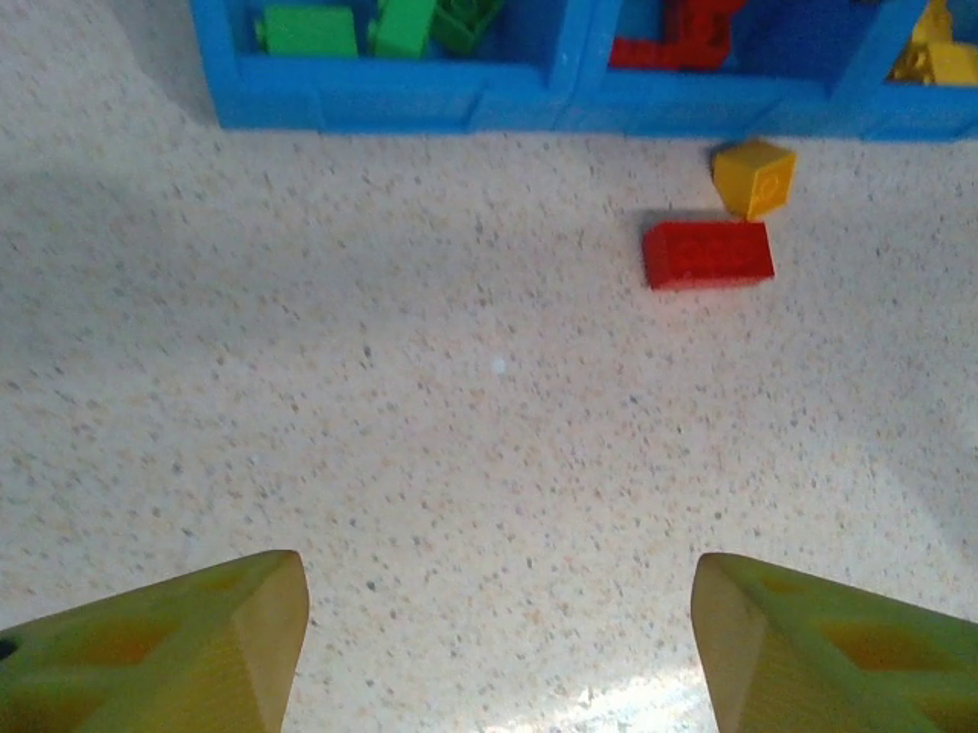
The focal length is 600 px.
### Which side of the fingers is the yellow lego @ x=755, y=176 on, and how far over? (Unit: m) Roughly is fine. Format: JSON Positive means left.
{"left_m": -0.14}

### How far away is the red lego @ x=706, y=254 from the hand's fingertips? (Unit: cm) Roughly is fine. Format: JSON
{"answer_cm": 26}

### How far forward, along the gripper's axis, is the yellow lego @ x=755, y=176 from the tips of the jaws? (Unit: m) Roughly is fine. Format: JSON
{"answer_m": 0.26}

